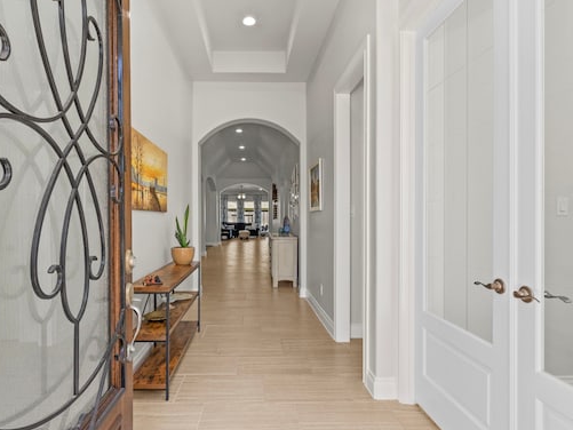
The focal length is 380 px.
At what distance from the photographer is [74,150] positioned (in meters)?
0.96

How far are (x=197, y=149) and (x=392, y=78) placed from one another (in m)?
3.51

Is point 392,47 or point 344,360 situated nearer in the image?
point 392,47

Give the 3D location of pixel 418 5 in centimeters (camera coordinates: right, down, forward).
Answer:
(73, -117, 217)

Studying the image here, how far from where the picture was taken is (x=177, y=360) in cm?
283

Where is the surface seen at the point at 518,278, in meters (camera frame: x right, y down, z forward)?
(0.88, 0.24, 1.50)

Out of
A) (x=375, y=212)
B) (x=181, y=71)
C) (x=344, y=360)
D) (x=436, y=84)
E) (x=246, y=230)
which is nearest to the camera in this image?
(x=436, y=84)

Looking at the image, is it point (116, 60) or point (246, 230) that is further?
point (246, 230)

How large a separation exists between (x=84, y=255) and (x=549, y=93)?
160cm

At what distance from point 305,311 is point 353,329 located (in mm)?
988

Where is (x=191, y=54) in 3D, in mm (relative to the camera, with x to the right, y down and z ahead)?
(-1117, -1882, 4381)

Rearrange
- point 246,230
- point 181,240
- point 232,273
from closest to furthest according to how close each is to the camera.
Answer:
1. point 181,240
2. point 232,273
3. point 246,230

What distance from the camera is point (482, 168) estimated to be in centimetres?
177

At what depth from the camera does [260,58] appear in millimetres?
4977

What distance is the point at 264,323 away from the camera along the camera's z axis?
417cm

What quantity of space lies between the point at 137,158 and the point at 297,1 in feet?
7.21

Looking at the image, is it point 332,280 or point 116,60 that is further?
point 332,280

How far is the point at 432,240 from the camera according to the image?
7.16 feet

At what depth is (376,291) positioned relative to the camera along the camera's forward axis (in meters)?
2.51

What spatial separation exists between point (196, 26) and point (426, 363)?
3608mm

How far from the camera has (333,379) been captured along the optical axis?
110 inches

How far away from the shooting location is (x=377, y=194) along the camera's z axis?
8.20ft

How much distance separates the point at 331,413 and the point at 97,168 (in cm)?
198
